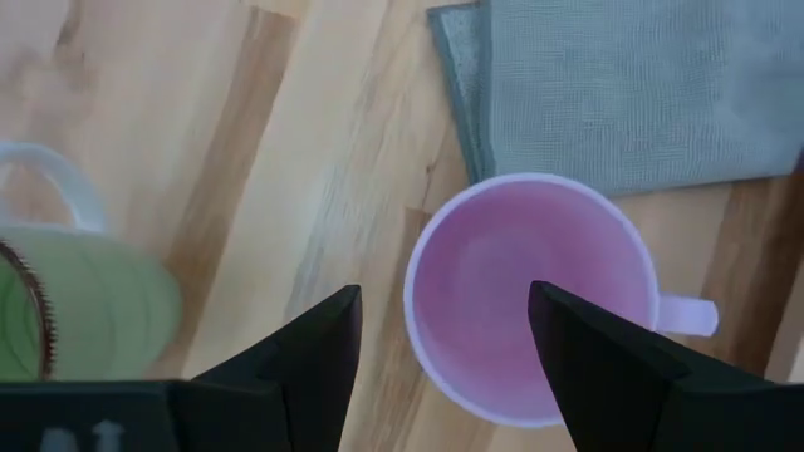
What up/down adjustment of the end effector, in its own frame, centers it on the green mug seen at 77,320?
1.9 cm down
Sideways, where's the green mug seen at 77,320 compared to the fingertips?
a. 12.0 cm right
b. 12.0 cm left
b
what's the forward distance to the green mug seen at 77,320 from the fingertips along the gripper's axis
1.9 cm
